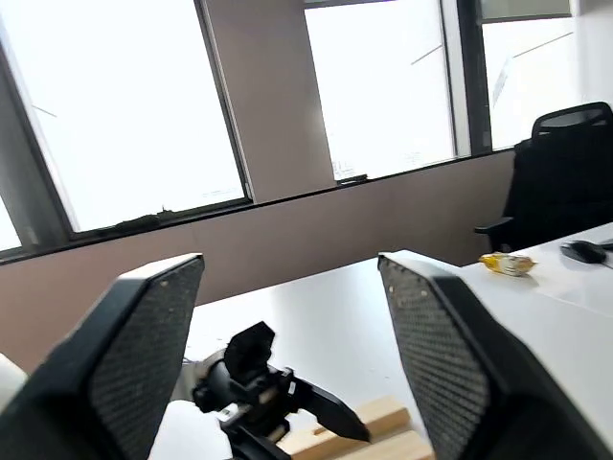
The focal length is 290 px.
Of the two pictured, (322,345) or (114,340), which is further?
(322,345)

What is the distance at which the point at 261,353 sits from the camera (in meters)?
0.256

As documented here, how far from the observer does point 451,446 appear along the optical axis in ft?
0.208

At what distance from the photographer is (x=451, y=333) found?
62 mm

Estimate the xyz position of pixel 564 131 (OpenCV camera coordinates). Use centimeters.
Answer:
(111.0, -48.2, 121.9)

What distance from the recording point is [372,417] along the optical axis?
1.183ft

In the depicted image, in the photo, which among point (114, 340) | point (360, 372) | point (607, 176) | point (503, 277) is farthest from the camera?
point (607, 176)

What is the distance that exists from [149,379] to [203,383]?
0.255 metres

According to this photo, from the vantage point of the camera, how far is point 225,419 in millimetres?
232

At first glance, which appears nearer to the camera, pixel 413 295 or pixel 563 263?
pixel 413 295

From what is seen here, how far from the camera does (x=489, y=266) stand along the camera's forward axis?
27.91 inches

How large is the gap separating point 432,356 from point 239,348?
19.7 centimetres

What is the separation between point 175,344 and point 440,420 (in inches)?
2.74

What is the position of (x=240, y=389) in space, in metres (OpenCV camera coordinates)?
(-0.053, 0.125, 0.253)

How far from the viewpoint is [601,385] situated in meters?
0.347

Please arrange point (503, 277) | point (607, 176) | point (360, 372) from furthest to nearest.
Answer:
1. point (607, 176)
2. point (503, 277)
3. point (360, 372)

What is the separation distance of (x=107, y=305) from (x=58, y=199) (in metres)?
1.618

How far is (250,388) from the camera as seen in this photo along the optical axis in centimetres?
25.0

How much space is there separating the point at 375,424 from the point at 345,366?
131mm

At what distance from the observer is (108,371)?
0.055 m

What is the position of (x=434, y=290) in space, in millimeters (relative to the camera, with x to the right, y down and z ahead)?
(31, 11, 69)

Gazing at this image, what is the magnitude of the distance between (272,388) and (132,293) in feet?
0.752

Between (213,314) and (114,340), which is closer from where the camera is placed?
(114,340)
